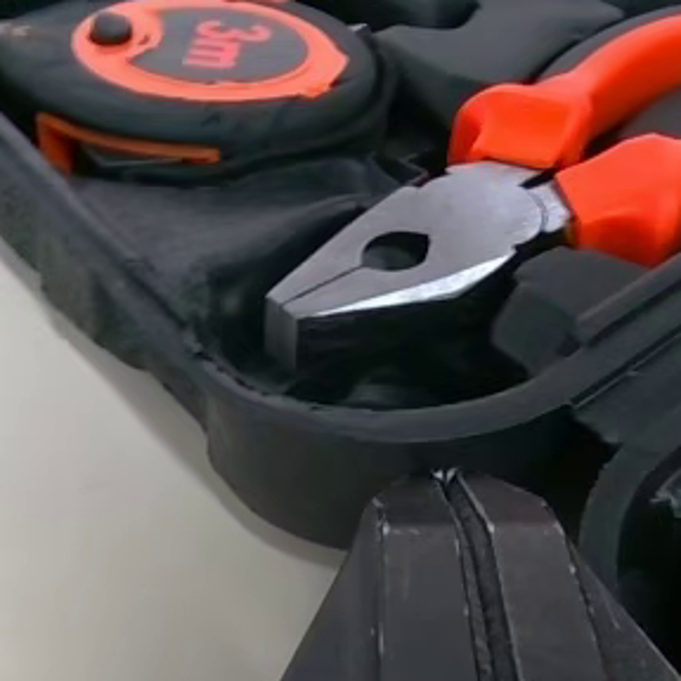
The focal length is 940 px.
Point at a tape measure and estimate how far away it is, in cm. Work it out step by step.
Pixel: (195, 74)
Opposite edges: (13, 112), (369, 47)
Size in pixels = √((369 − 13)² + (112 − 47)²) = 362 px
Actual size ≈ 5.6 cm
Distance from the camera = focal length × actual size / size in pixels = 940 × 5.6 / 362 = 14.5 cm
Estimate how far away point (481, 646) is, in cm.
6.4
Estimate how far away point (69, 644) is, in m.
0.111
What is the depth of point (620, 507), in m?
0.092
